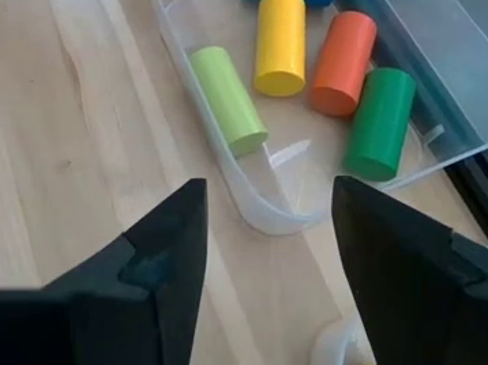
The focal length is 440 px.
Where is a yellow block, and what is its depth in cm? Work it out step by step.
Position in the image: (281, 46)
Edge pixels: (256, 43), (304, 43)
Apparent span = 304 − 256 = 48 px
Physical span ≈ 2.9 cm
Distance from the camera = focal length × physical span ÷ apparent span = 440 × 2.9 ÷ 48 = 26.6 cm
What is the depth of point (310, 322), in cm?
23.2
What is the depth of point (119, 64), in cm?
29.0
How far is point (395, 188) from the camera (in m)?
0.27
